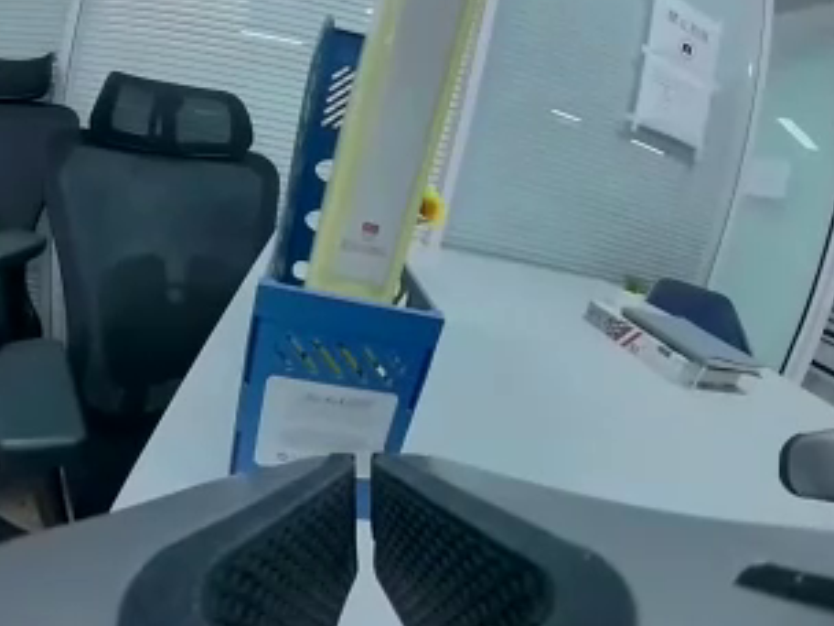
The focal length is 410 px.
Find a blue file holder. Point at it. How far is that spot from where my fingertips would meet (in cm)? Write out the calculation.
Where the fingertips would meet: pixel (389, 448), depth ≈ 11.0 cm
Blue file holder: pixel (352, 352), depth ≈ 18.4 cm
Forward = object depth - fingertip depth = 18.4 - 11.0 = 7.4 cm
Right of the fingertips ≈ -1.2 cm
Down from the fingertips ≈ -1.1 cm
Total distance = √(forward² + right² + down²) = √(7.4² + (-1.2)² + (-1.1)²) = 7.6 cm
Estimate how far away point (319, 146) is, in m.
0.381
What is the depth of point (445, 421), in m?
0.321
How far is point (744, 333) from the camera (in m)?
1.017
